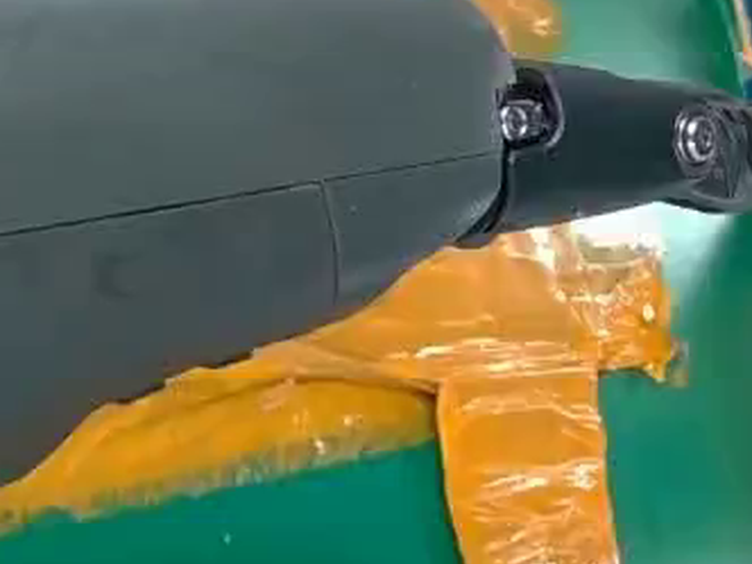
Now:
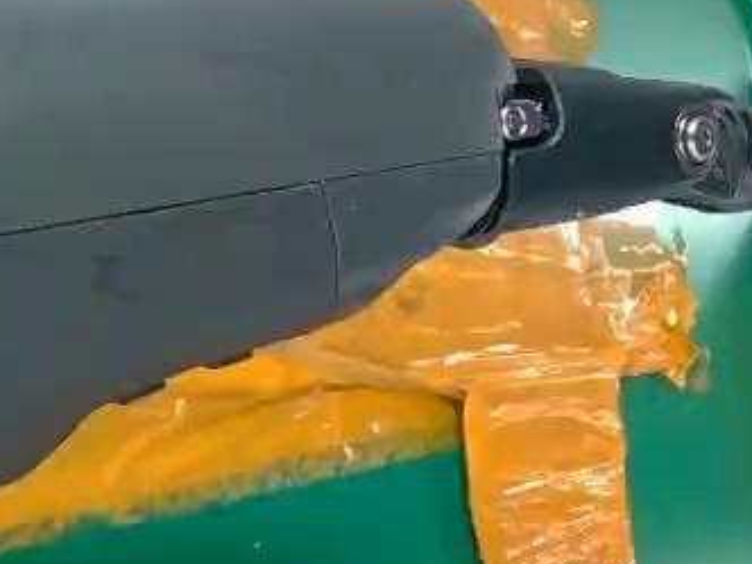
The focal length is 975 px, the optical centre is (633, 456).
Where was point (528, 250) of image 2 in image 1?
[503, 245]
